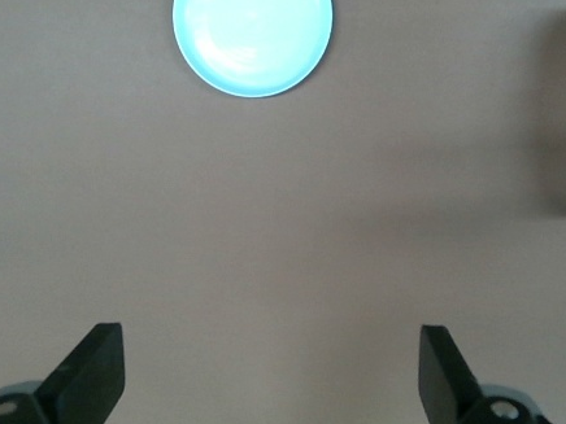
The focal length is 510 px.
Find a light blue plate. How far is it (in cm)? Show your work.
Position in the image: (253, 8)
Edge pixels: (173, 15), (331, 15)
Apparent span = 331 − 173 = 158 px
True span ≈ 18.4 cm
Depth = focal length × true span / apparent span = 510 × 18.4 / 158 = 59.4 cm
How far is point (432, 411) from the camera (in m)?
0.134
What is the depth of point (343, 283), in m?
0.644
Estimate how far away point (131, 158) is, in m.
0.625
